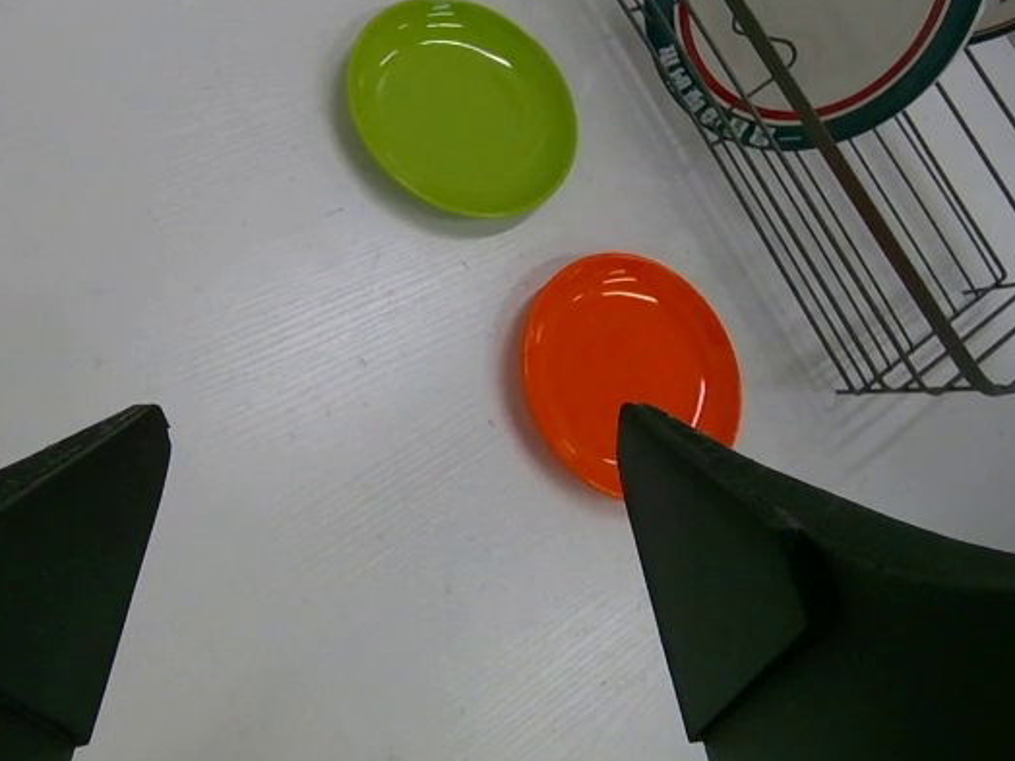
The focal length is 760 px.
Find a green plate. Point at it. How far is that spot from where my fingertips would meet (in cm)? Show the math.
Where the fingertips would meet: at (386, 420), depth ~ 14.9 cm
Green plate: at (463, 103), depth ~ 47.0 cm
Ahead = object depth - fingertip depth = 47.0 - 14.9 = 32.1 cm
Right of the fingertips ~ 3.5 cm
Down from the fingertips ~ -16.2 cm
Total distance = sqrt(ahead**2 + right**2 + down**2) = sqrt(32.1**2 + 3.5**2 + (-16.2)**2) = 36.1 cm
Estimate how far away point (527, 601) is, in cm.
40.3
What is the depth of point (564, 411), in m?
0.433
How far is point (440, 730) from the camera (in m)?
0.370
